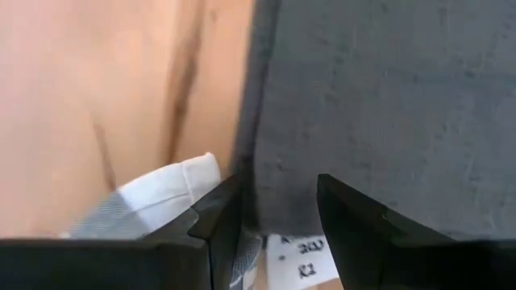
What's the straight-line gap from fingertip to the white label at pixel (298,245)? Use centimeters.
3.3 cm
